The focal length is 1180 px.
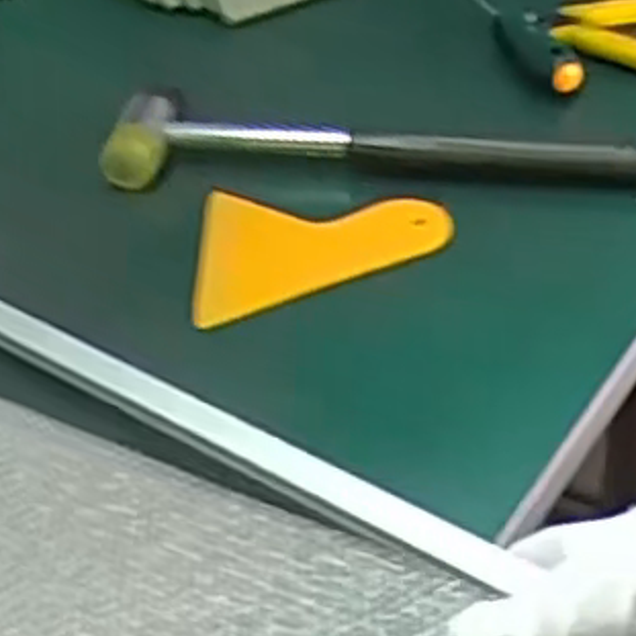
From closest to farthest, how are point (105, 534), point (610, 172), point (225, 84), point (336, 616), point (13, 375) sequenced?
point (336, 616) < point (105, 534) < point (13, 375) < point (610, 172) < point (225, 84)

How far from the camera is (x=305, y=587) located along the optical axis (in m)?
0.337

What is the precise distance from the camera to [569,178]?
1.635 feet

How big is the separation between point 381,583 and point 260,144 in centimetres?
24.8

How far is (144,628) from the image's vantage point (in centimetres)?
33.9

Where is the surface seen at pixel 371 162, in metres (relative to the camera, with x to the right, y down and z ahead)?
(0.023, -0.068, 0.516)

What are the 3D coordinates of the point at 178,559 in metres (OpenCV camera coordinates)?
(-0.041, 0.072, 0.355)

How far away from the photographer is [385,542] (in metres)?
0.339

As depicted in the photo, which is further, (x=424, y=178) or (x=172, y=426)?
(x=424, y=178)

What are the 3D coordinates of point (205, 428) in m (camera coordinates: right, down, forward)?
(-0.036, 0.036, 0.382)

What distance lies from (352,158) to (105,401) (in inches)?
6.97

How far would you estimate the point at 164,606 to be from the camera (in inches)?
13.54

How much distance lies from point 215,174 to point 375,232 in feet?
0.262

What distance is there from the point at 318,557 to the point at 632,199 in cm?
22.8

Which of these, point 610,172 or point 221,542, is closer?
point 221,542

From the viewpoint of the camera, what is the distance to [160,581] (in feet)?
1.153

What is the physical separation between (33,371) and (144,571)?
9.7cm

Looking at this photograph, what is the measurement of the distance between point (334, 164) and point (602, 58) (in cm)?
14.5

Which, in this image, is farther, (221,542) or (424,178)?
(424,178)

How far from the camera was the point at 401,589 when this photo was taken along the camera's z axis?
1.077 feet

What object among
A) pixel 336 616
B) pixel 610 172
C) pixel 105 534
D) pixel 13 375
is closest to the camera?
pixel 336 616

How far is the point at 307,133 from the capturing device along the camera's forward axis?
20.48 inches

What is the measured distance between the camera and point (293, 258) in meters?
0.509
